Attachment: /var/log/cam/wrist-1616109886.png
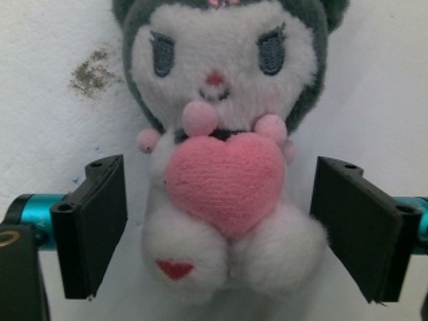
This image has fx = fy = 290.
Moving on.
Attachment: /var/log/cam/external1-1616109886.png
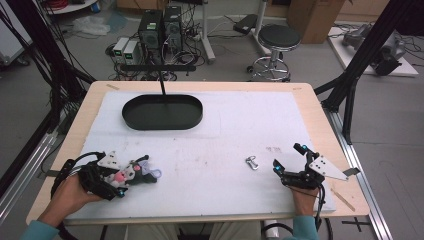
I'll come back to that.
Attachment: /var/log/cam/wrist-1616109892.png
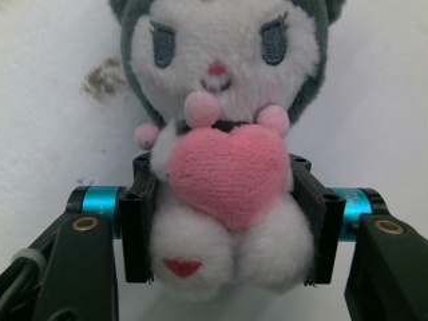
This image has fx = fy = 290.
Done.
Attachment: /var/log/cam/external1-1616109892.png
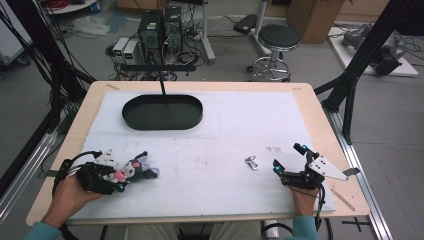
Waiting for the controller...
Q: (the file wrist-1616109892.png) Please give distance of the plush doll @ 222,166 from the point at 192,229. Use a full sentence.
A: The actual distance between the plush doll @ 222,166 and the point at 192,229 is close to 0.018 meters.
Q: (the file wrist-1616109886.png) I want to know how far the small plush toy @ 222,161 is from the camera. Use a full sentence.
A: The small plush toy @ 222,161 appears at a camera distance of 0.069 meters.
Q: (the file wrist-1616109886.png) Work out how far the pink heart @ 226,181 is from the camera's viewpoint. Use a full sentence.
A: From where the picture was taken, the pink heart @ 226,181 is about 0.068 meters away.
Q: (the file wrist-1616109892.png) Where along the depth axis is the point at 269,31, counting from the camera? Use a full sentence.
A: The point at 269,31 has a depth from the camera of 0.080 meters.
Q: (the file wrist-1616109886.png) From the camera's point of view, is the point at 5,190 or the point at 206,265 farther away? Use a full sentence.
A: Between the point at 206,265 and the point at 5,190, the greater distance from the camera belongs to the point at 5,190.
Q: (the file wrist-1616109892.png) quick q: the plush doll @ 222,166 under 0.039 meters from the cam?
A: Nope.
